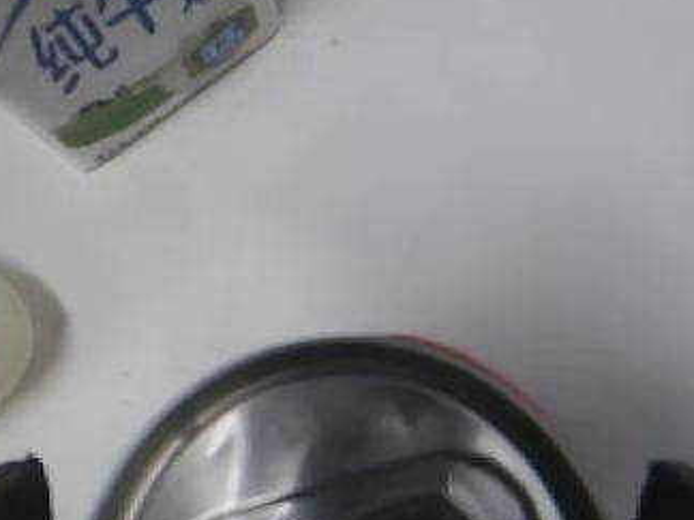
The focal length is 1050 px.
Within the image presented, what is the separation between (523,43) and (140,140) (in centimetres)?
9.9

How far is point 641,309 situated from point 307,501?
0.175m

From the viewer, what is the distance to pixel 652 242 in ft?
0.828

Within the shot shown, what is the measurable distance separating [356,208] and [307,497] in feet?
0.554

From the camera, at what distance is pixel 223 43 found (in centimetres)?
24.9

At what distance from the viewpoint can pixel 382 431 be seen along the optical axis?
92 mm

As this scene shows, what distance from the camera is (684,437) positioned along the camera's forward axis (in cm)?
24.3

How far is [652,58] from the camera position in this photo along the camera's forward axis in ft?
0.860

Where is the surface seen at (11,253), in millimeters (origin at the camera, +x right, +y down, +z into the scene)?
(-82, -2, 255)

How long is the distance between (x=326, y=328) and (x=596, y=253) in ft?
0.219

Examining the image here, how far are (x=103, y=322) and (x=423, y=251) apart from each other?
3.10 inches

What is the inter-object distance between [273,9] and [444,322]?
0.282 ft

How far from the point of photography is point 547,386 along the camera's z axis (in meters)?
0.247

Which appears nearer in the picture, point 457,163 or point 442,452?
point 442,452

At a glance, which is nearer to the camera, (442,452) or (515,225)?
(442,452)

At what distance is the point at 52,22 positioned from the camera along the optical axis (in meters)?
0.202

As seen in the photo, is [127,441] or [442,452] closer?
[442,452]

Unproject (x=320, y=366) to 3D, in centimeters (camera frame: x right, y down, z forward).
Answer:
(-0.2, 1.0, 9.4)

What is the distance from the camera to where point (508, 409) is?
92 mm

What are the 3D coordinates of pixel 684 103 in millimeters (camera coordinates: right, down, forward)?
(82, -38, 259)

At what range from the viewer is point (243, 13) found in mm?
245
